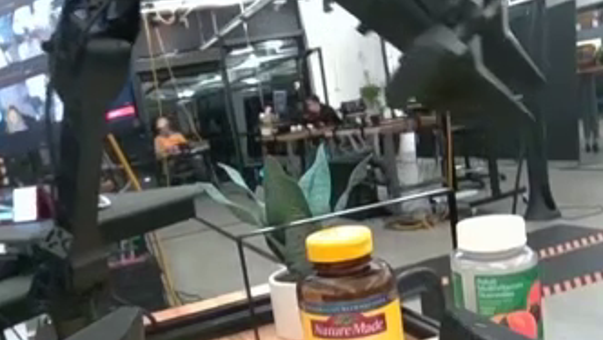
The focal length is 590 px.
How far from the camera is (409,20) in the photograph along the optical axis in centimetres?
46.4

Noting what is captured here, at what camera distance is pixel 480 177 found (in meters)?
4.198

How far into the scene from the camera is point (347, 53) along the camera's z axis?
500.8 cm

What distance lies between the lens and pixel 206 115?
490.6 cm

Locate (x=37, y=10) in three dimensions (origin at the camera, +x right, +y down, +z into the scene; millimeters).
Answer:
(-529, -318, 1167)

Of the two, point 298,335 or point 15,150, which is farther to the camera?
point 15,150

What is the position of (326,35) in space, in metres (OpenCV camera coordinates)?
(0.186, -1.099, 5.076)

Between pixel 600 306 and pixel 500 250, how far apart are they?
102.52 inches

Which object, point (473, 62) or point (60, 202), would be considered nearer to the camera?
point (473, 62)

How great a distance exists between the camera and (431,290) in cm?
74.6

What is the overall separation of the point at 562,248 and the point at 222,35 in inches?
118.67

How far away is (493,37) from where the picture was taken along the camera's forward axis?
0.502 meters

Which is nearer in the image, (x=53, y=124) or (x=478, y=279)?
(x=478, y=279)

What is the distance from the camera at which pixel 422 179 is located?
454.1 cm

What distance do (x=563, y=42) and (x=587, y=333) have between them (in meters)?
2.419

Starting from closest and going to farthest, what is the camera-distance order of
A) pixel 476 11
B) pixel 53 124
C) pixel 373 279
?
pixel 373 279 → pixel 476 11 → pixel 53 124

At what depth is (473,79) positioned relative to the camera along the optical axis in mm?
428

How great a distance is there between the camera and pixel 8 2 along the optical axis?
120.6cm

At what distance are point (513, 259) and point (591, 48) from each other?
498.1 cm

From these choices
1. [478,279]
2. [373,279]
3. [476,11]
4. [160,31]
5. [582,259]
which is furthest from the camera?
[160,31]

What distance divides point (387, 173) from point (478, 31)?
13.479ft

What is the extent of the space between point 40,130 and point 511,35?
1022 mm

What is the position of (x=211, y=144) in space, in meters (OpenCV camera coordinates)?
(-0.757, -0.203, 4.911)
